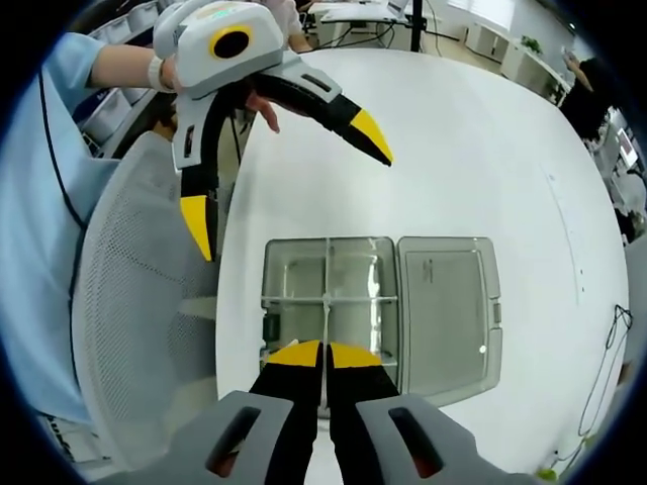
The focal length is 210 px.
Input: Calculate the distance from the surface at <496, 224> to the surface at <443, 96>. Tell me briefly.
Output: About 11.7 in.
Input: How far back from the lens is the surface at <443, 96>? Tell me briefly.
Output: It's about 12.1 in away.
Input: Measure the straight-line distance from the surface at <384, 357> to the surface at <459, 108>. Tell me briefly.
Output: Approximately 17.6 in.
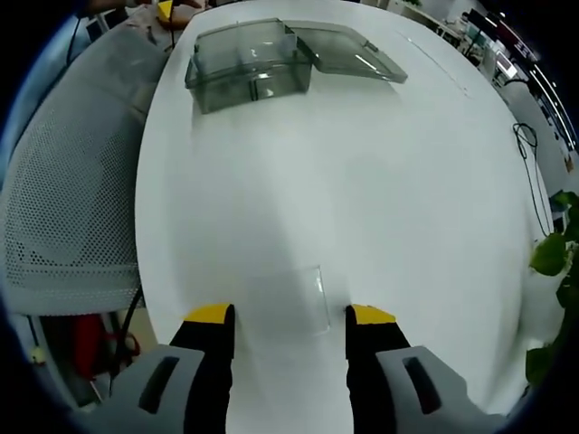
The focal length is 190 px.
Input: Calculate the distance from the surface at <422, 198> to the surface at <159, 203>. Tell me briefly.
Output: About 9.0 in.
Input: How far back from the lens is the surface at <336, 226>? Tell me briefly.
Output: It's about 5.2 in away.
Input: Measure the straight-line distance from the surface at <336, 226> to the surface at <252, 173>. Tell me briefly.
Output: Approximately 2.9 in.
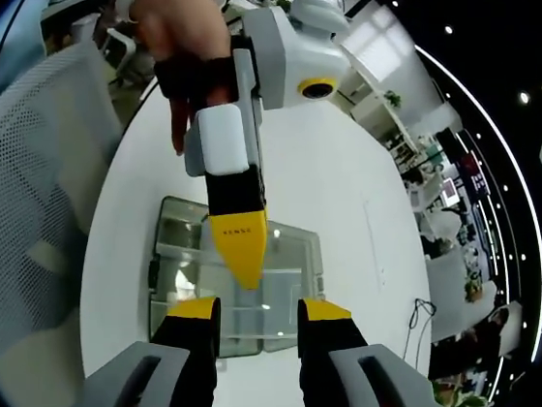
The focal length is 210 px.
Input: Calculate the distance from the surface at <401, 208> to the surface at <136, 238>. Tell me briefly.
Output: About 36.1 in.
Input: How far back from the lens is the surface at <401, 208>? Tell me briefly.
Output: It's about 30.0 in away.
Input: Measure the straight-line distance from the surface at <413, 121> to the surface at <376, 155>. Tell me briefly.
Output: Approximately 210.6 in.
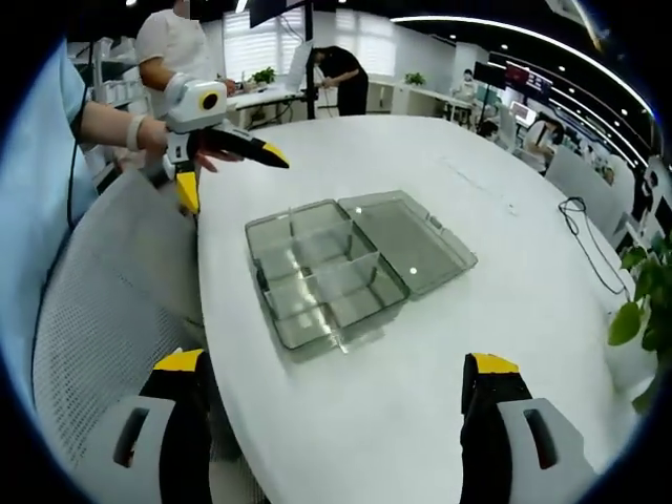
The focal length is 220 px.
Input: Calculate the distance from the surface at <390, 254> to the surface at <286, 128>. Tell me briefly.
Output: About 26.0 in.
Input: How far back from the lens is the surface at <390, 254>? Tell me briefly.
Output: It's about 9.5 in away.
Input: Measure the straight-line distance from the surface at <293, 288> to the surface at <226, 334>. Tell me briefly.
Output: Approximately 3.7 in.
